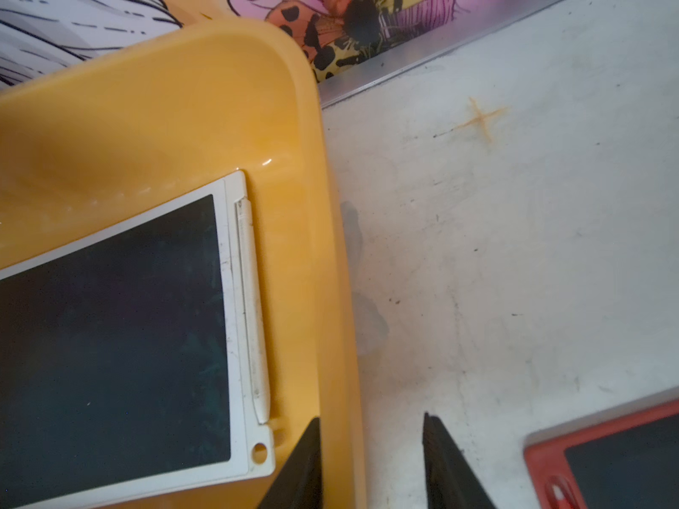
tool tip to the white-framed tablet along axis - 0.059 meters
TCP lateral offset to the white-framed tablet - left: 0.148 meters
